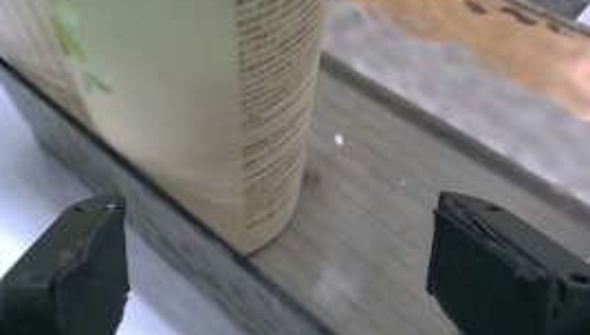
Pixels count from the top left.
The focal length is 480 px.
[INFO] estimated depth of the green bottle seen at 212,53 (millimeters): 110
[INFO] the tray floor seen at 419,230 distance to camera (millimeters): 222
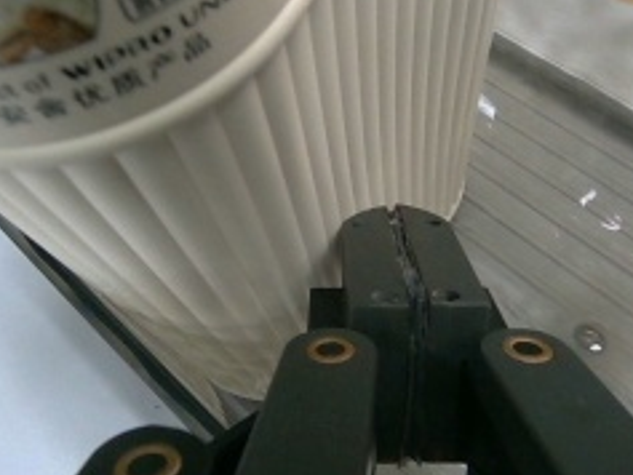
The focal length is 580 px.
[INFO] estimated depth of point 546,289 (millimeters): 159
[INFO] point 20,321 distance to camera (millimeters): 172
